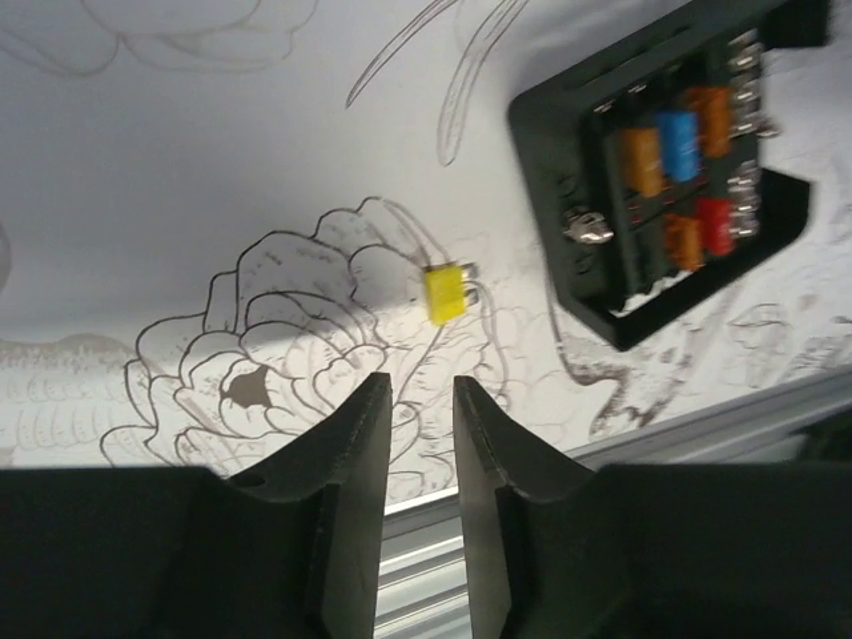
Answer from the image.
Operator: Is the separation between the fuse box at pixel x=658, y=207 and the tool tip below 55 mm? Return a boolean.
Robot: False
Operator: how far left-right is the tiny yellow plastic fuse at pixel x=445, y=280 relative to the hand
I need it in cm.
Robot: 1.2 cm right.
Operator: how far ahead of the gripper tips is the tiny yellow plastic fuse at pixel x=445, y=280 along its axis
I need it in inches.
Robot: Around 1.5 in.
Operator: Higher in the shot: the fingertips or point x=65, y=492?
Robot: The fingertips.
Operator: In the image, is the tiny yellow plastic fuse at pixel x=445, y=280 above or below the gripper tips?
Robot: Above.
